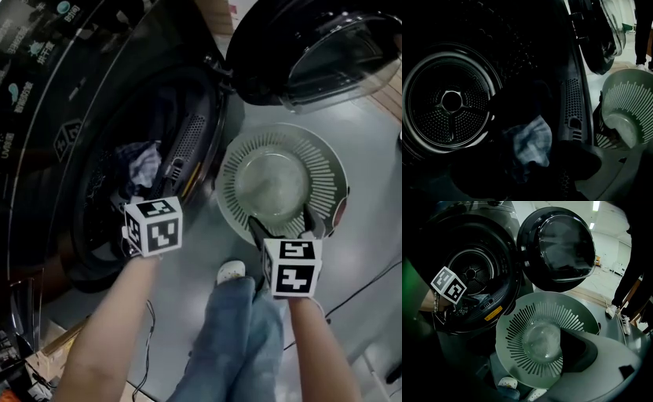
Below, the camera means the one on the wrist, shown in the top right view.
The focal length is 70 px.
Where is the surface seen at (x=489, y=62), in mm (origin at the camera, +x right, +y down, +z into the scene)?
(-225, -231, 407)

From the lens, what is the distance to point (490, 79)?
0.42 meters

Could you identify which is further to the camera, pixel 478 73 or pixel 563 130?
pixel 478 73

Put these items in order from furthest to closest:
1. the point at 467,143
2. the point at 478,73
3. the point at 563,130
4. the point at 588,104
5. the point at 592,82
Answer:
1. the point at 592,82
2. the point at 478,73
3. the point at 467,143
4. the point at 588,104
5. the point at 563,130

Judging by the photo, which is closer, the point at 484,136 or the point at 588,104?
the point at 588,104

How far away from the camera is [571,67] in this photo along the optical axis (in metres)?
0.18

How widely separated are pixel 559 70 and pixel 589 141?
0.19m

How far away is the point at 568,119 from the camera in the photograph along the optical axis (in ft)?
0.45

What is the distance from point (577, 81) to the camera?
18.2 cm

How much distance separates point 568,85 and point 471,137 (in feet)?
1.59

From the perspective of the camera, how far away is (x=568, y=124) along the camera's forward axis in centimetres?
12.9

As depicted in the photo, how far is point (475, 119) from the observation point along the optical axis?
348mm

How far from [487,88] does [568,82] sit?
1.375ft

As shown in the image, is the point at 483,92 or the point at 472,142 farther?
the point at 483,92

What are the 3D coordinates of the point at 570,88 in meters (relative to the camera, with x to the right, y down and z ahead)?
(0.110, -0.030, 0.177)

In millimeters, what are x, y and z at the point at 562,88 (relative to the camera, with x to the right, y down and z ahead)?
(92, -31, 187)

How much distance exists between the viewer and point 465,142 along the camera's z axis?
0.943ft

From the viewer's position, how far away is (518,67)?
1.198 ft

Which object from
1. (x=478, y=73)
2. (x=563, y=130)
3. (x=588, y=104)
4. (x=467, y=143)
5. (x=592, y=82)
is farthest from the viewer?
(x=592, y=82)

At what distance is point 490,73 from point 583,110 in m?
0.47

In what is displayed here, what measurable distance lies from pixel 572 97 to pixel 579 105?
0.083ft

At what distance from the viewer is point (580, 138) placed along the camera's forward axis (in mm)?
112

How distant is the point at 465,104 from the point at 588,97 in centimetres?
48.7
